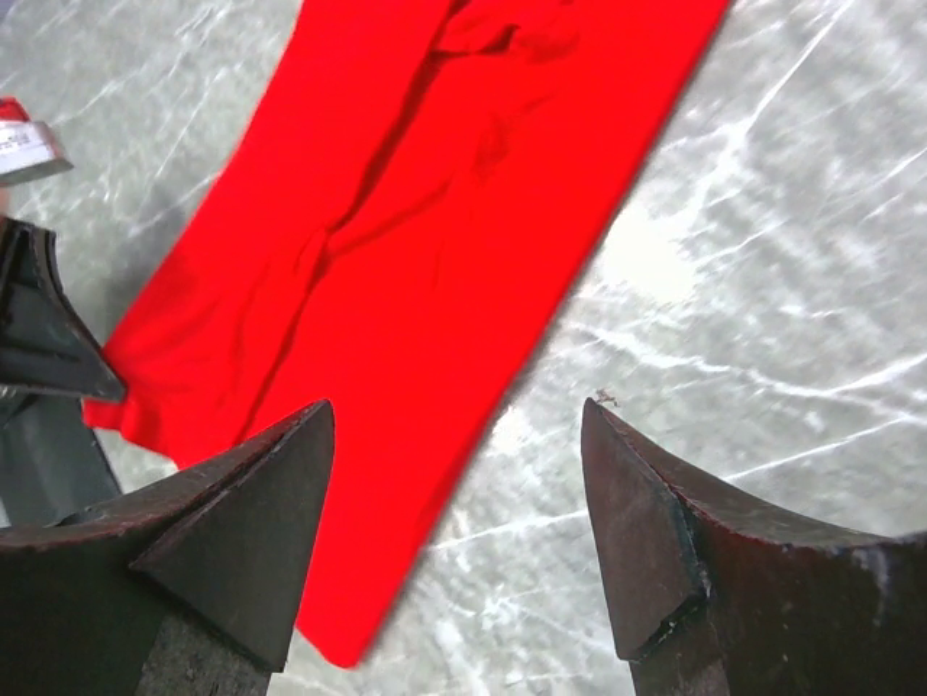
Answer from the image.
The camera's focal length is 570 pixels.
- the red cloth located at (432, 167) camera depth: 33.1 cm.
- the red cloth lateral displacement from the fingertips: 2.1 cm to the left.
